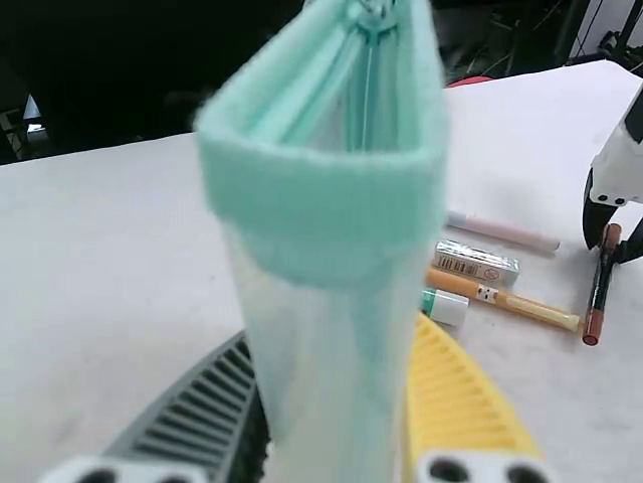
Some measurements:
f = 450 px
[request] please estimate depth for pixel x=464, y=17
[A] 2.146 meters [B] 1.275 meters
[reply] [A] 2.146 meters
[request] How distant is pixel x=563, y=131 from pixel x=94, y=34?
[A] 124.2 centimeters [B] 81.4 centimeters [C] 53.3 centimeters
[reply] [C] 53.3 centimeters
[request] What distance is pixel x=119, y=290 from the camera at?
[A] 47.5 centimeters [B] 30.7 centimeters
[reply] [B] 30.7 centimeters
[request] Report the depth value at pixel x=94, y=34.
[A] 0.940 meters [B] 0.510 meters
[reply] [B] 0.510 meters
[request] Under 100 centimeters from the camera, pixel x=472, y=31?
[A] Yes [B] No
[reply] [B] No
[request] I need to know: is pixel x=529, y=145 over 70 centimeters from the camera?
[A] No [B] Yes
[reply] [A] No
